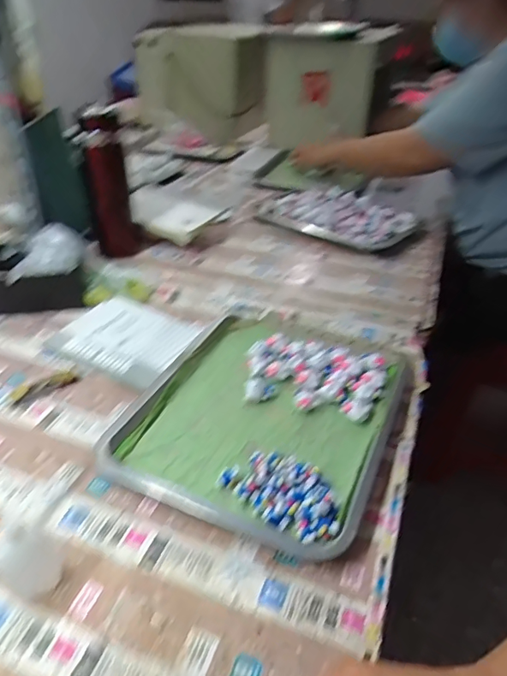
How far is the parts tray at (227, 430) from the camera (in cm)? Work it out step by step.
Endpoints: (97, 441), (359, 528)
Actual size ~ 30.8 cm
Size in the image = sqrt((359 - 97)**2 + (528 - 441)**2) = 276 px
Focal length ~ 490 px
Distance from the camera = focal length * actual size / size in the image = 490 * 30.8 / 276 = 54.7 cm
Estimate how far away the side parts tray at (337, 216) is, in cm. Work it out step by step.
Endpoints: (277, 197), (409, 237)
Actual size ~ 25.3 cm
Size in the image = sqrt((409 - 277)**2 + (237 - 197)**2) = 138 px
Distance from the camera = focal length * actual size / size in the image = 490 * 25.3 / 138 = 89.8 cm
